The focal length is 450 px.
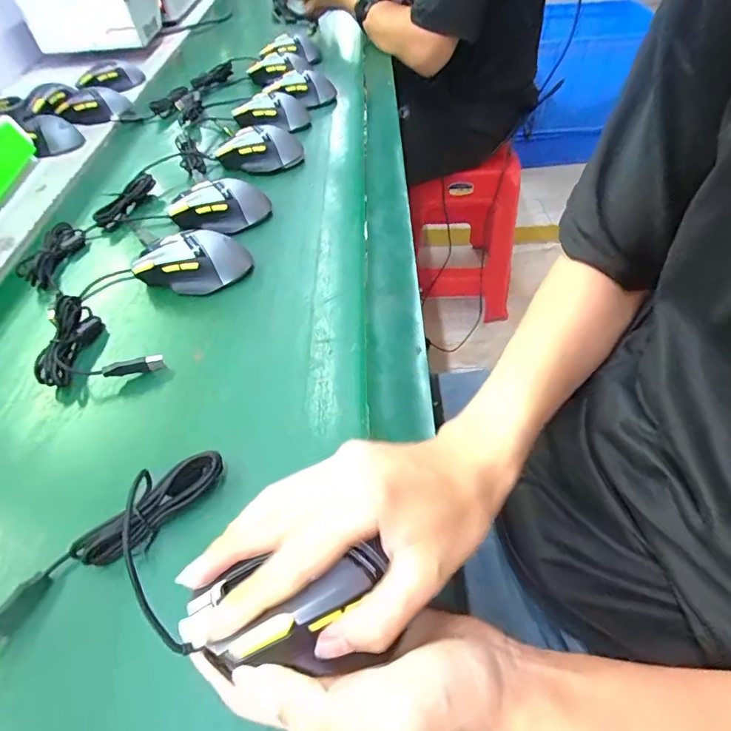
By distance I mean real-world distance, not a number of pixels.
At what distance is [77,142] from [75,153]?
0.65 inches

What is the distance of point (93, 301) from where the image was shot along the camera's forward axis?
1.472 feet

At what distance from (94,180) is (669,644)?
78.8 centimetres

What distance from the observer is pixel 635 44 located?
181.9cm

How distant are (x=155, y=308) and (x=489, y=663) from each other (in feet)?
1.338

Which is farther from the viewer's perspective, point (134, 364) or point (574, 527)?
point (134, 364)

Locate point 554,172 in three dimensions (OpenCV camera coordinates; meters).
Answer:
(0.811, -0.830, 1.917)

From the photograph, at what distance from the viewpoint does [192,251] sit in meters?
0.442

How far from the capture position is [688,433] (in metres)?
0.256

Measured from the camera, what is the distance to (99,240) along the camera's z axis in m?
0.520

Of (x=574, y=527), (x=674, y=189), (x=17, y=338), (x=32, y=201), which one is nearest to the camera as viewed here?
(x=674, y=189)

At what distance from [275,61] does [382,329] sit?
679mm

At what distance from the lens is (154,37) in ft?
3.040

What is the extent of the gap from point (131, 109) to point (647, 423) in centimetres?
82.6

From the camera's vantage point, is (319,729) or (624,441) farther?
(624,441)

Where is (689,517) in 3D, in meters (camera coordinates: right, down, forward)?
(0.185, 0.087, 0.254)

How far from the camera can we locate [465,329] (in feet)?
4.460

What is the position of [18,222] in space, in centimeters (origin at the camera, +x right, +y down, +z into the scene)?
(-41.9, -17.3, 54.0)

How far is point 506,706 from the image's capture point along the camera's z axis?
187mm

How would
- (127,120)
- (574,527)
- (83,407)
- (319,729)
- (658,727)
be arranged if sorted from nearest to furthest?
1. (319,729)
2. (658,727)
3. (574,527)
4. (83,407)
5. (127,120)

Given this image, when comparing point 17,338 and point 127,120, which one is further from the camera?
point 127,120

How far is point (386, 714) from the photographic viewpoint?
16.9 cm

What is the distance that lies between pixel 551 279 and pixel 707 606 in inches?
9.40
